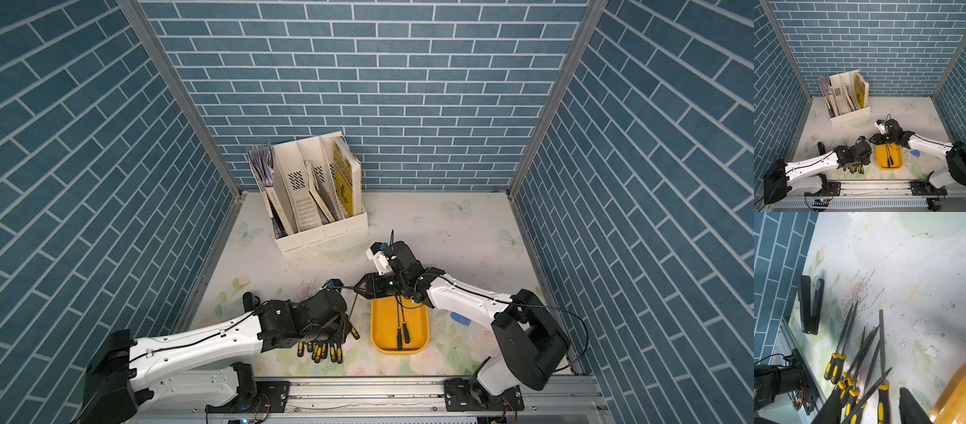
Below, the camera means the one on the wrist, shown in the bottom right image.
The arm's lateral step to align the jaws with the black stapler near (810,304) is sixteen centimetres to the left.
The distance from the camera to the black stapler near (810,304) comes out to thirty-six centimetres.
